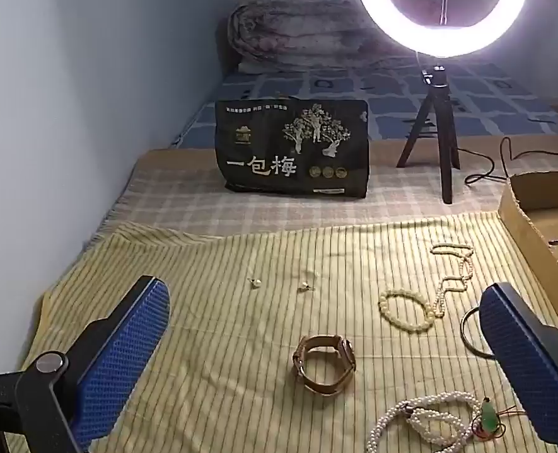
depth reading for point 226,217 (cm):
56.9
point 263,87 z distance from camera (cm):
113.0
point 263,87 to point 321,148 dist (cm):
66.1
point 368,369 z distance from camera (cm):
35.0
far object point 175,353 vs point 545,159:
point 545,159
point 131,226 distance to camera (cm):
54.3
point 321,148 distance to camera (cm):
55.7
est. distance point 226,217 to point 368,369 (cm):
31.2
